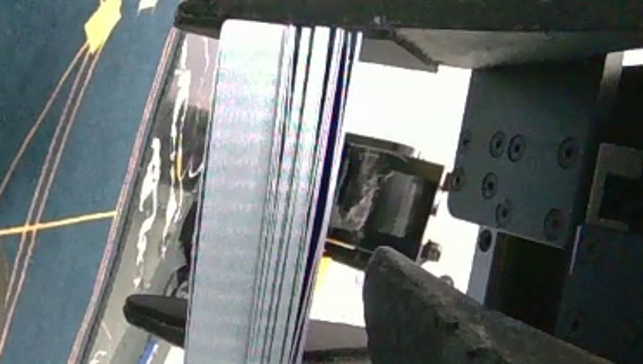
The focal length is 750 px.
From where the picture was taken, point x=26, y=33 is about 16.5cm away.
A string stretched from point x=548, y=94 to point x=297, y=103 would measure 6.9cm.
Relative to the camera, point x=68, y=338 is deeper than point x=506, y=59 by 9.8cm.
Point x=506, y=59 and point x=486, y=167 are 2.8cm apart.
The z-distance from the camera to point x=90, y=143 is 23.3cm.
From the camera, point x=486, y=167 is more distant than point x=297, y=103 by 6.2cm.
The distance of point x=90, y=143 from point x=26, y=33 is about 7.1cm.
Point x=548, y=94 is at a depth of 17.1cm.
